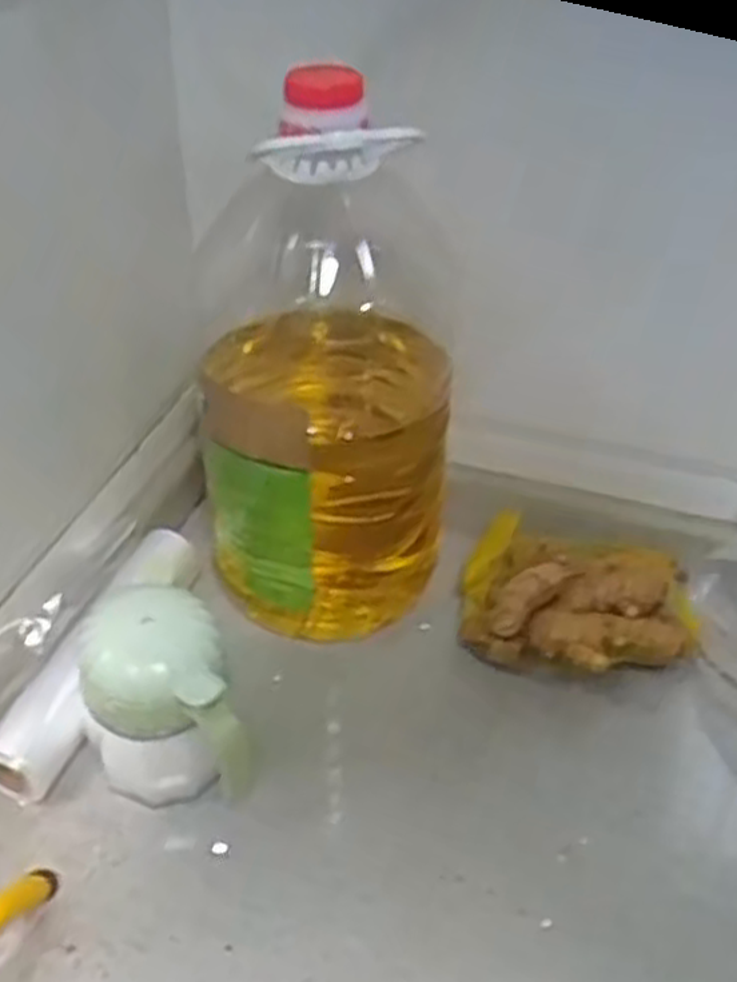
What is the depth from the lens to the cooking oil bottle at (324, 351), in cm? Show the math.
Edges: (324, 61), (324, 641)
Physical size across the view ≈ 36.4 cm
Size in the image = 641 - 61 = 580 px
Focal length ≈ 960 px
Distance from the camera = focal length × physical size / size in the image = 960 × 36.4 / 580 = 60.2 cm
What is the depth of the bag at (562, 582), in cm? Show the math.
Edges: (460, 580), (696, 644)
Physical size across the view ≈ 16.2 cm
Size in the image = √((696 - 460)² + (644 - 580)²) = 245 px
Distance from the camera = focal length × physical size / size in the image = 960 × 16.2 / 245 = 63.5 cm
